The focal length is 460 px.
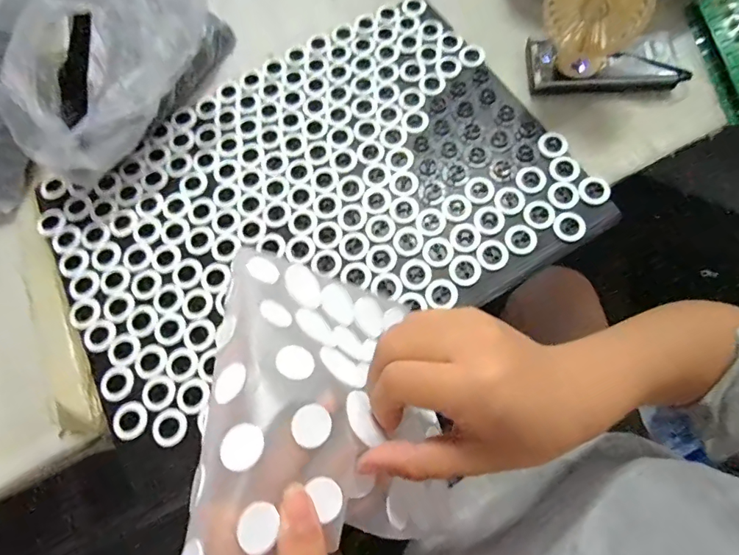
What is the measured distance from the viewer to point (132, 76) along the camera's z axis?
444 mm

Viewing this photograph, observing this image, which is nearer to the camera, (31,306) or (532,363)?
(532,363)

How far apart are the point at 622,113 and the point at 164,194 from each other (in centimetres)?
48.0

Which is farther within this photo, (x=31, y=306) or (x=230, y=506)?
(x=31, y=306)

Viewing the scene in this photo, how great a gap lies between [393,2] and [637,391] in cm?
50.2

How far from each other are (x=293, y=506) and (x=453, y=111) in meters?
0.408

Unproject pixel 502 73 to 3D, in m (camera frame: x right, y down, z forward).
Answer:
(0.146, -0.223, 0.491)

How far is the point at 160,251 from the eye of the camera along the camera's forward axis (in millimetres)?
453

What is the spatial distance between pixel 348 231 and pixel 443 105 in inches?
6.78

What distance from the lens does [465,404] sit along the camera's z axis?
18.3 centimetres

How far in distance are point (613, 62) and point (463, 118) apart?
162 mm

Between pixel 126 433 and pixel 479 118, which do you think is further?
pixel 479 118

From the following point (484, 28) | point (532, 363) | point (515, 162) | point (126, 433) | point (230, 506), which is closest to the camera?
point (230, 506)

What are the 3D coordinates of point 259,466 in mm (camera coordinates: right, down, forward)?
(-44, 76, 187)

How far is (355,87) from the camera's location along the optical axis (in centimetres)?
50.0

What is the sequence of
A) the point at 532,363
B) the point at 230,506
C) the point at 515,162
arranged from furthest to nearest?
the point at 515,162 → the point at 532,363 → the point at 230,506

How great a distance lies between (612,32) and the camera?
1.344ft

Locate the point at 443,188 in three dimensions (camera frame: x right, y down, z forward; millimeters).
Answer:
(73, -87, 442)

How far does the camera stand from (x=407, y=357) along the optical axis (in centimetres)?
20.3

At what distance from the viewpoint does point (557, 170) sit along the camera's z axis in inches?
17.01

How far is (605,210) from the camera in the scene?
1.346 feet

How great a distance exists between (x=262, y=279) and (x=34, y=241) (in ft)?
1.245

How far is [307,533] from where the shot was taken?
0.602ft
